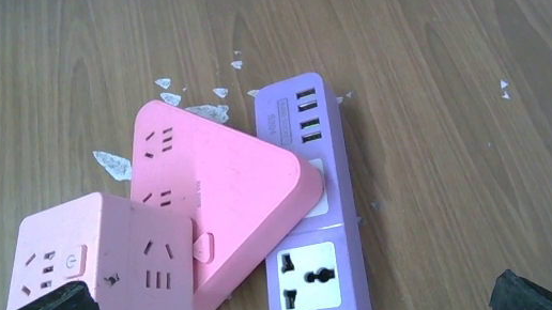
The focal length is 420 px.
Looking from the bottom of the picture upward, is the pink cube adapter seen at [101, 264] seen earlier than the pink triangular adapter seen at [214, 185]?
yes
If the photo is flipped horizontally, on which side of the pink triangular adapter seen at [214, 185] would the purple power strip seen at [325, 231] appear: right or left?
left
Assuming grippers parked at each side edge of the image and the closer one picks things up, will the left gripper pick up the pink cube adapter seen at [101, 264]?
yes
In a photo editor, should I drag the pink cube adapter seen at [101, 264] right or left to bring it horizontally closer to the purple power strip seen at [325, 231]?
right
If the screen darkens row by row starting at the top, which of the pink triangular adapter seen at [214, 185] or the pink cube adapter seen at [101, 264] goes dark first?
the pink triangular adapter
